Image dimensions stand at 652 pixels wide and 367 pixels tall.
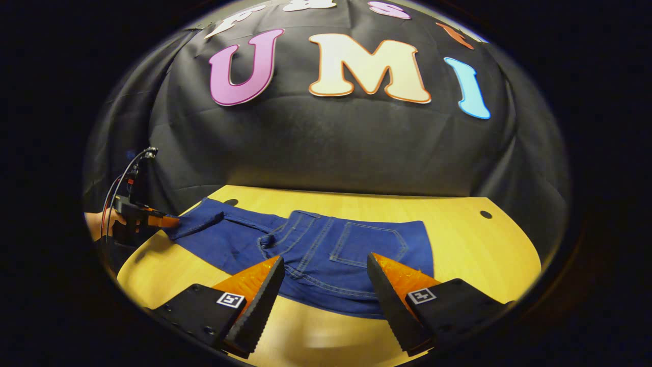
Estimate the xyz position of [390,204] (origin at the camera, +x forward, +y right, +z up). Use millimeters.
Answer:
(478, 200, -61)

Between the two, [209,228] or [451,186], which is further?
[451,186]

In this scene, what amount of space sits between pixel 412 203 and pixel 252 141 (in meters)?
0.560

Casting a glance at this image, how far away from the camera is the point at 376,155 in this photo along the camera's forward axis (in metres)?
0.448

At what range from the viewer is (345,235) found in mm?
324

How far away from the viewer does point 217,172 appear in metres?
0.534

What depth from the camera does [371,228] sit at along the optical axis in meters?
0.343

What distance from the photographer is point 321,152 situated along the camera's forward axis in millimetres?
460

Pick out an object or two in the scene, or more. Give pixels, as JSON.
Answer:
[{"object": "wooden tabletop", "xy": [483, 255]}]

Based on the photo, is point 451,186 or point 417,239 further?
point 451,186

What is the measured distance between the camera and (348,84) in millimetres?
349

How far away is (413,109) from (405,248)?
0.410m

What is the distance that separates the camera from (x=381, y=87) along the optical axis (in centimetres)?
34.7

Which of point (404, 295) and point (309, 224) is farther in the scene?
point (309, 224)

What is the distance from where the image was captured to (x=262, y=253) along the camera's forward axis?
0.855 feet

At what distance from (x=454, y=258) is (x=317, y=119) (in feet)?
1.687

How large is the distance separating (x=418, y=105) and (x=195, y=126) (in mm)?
754

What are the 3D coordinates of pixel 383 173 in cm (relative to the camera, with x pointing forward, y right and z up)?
(47.8, 17.4, 5.0)
